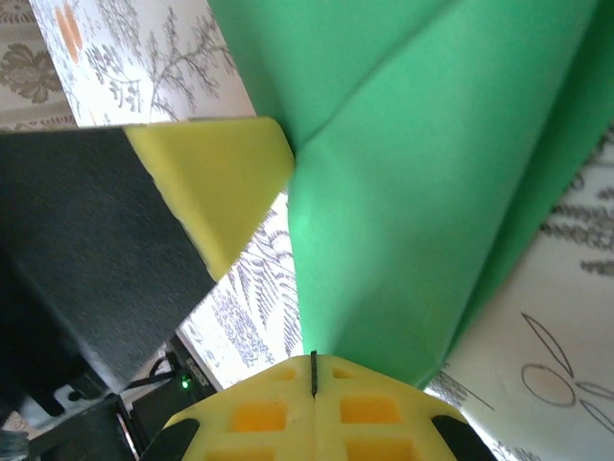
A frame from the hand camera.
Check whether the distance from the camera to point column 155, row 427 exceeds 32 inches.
no

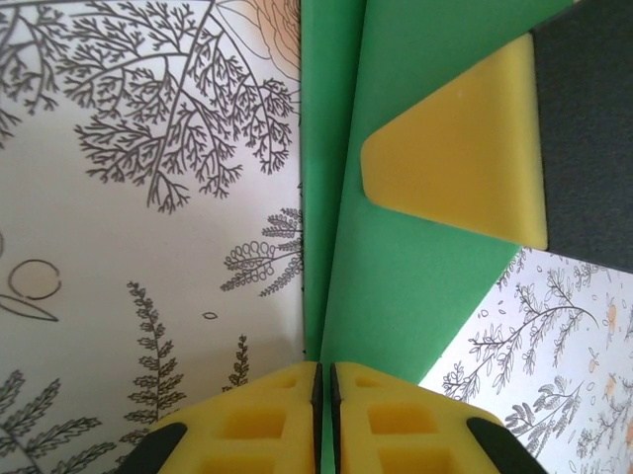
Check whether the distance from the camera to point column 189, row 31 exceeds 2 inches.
yes

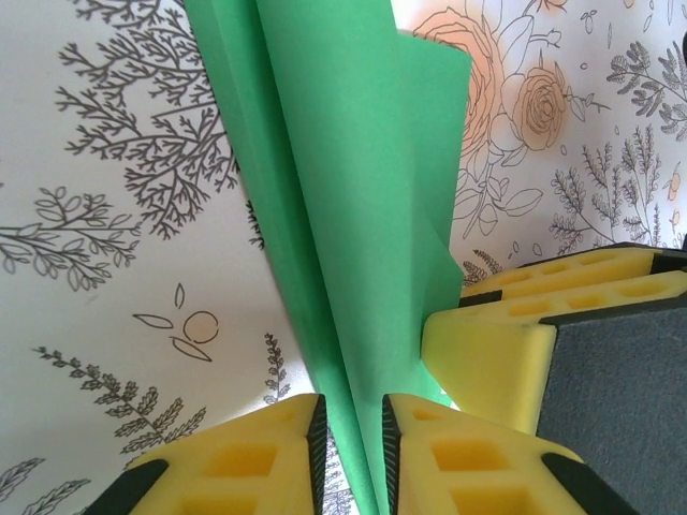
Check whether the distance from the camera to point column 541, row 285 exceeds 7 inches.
no

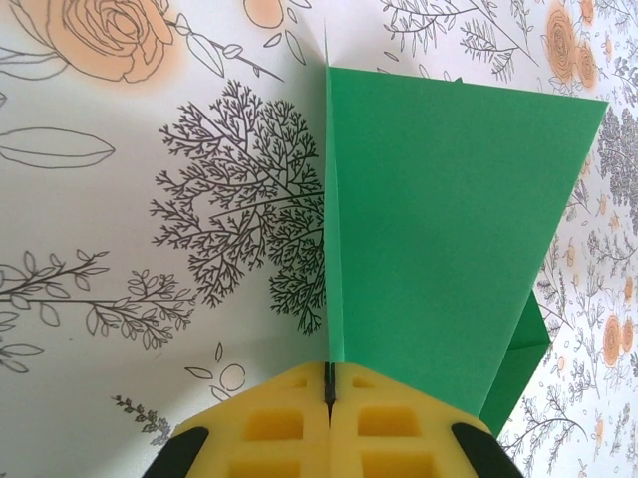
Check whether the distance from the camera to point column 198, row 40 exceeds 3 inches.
yes

